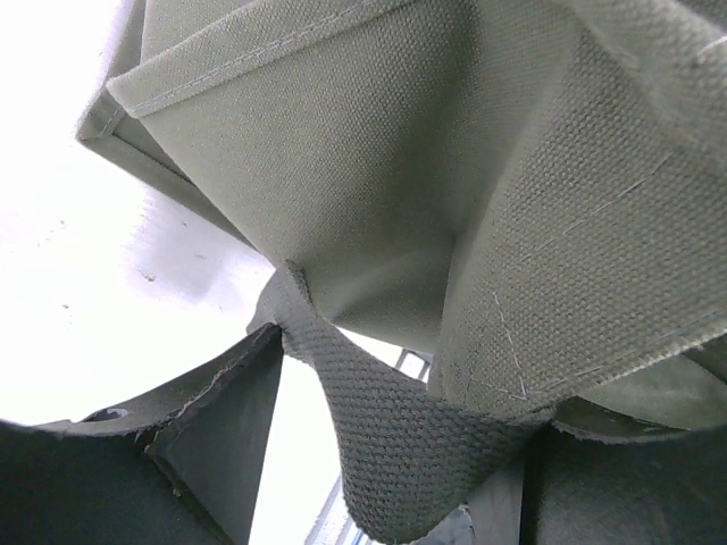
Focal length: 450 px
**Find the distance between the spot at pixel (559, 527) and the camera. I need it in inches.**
2.6

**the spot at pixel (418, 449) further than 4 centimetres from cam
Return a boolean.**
True

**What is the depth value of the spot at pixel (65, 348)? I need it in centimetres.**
22.8

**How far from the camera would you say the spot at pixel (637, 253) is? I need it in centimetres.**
6.5

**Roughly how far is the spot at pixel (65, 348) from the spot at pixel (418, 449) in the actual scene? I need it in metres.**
0.216

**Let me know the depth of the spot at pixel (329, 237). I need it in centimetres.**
13.5

